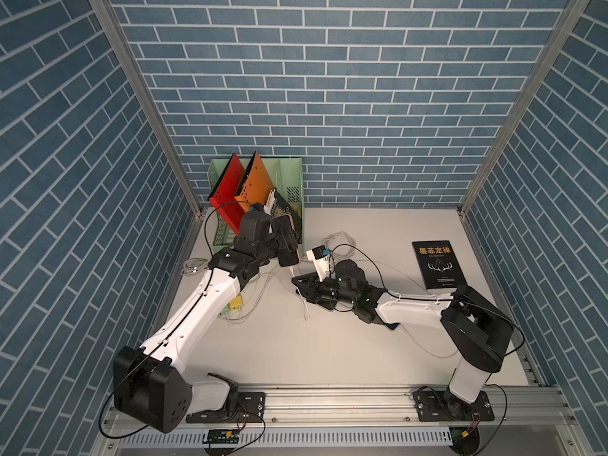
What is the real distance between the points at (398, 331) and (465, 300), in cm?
43.4
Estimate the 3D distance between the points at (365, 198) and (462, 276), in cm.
49.6
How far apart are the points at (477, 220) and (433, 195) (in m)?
0.214
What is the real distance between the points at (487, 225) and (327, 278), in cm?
75.4
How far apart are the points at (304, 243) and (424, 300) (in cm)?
61.6
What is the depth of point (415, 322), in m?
0.584
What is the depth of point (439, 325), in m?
0.521
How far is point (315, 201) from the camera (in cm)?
124.7
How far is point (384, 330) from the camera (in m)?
0.899
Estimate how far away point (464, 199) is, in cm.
123.0
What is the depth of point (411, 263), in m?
1.062
